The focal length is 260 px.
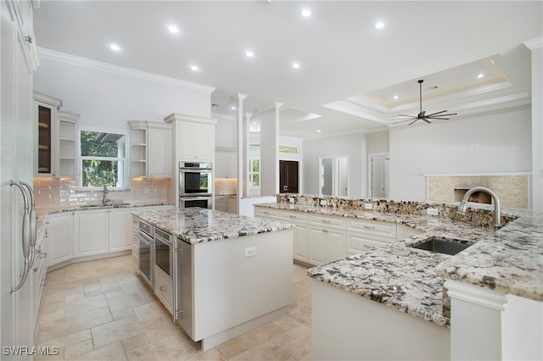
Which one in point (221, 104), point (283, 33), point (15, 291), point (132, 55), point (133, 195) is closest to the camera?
point (15, 291)

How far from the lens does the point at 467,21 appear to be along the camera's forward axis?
306cm

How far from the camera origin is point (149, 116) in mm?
4980

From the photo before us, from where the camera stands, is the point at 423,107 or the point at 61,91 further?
the point at 423,107

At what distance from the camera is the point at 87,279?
3.39 m

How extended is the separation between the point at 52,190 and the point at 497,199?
5.66m

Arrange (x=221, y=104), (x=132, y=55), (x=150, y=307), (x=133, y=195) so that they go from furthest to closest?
(x=221, y=104) > (x=133, y=195) > (x=132, y=55) > (x=150, y=307)

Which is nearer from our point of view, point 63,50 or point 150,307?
point 150,307

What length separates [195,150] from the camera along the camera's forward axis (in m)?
5.06

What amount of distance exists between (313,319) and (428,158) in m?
7.53

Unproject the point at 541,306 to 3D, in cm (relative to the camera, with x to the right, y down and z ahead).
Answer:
(104, 48, 99)

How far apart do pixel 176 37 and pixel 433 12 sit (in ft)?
10.3

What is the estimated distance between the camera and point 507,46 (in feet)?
11.6

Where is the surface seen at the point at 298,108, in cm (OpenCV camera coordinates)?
(69, -187, 669)

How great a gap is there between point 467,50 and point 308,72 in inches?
91.6

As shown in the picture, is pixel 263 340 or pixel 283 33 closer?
pixel 263 340

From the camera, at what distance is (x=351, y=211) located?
362cm

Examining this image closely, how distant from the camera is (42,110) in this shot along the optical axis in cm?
358

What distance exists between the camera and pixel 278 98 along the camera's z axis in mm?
6035

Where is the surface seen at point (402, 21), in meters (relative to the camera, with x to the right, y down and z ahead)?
(1.56, -1.89, 3.07)

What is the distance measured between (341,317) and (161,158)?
15.2 feet

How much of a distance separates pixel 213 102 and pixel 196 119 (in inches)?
65.2

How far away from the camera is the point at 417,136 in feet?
24.7
